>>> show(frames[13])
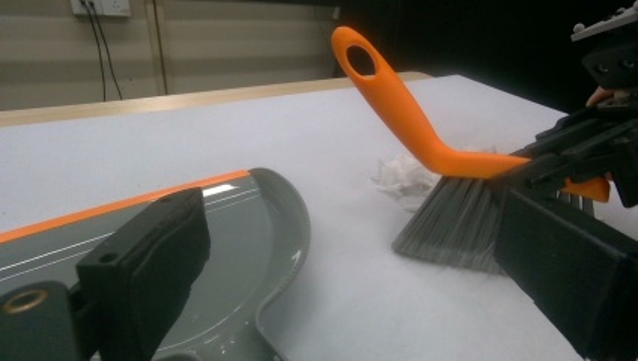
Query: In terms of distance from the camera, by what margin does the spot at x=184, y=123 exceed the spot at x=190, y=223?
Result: I'd say 10.6 inches.
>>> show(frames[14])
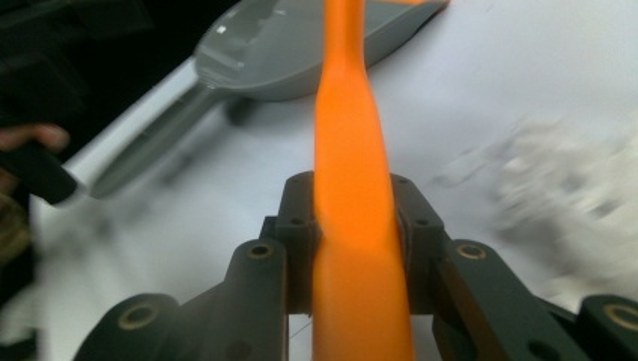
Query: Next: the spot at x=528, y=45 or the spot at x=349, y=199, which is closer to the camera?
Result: The spot at x=349, y=199, by the look of it.
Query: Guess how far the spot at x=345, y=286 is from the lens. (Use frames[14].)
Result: Looks like 2.8 inches.
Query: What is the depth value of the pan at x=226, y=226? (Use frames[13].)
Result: Roughly 8.9 inches.
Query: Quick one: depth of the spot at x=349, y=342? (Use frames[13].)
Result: I'd estimate 6.6 inches.
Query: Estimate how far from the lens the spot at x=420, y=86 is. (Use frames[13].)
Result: About 23.0 inches.
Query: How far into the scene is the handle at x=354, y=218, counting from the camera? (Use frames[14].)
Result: I'd estimate 3.1 inches.
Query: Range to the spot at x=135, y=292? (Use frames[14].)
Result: It's about 7.6 inches away.
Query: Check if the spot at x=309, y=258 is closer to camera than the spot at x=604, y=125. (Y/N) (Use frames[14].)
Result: Y
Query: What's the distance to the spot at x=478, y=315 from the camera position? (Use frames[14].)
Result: Roughly 2.1 inches from the viewpoint.
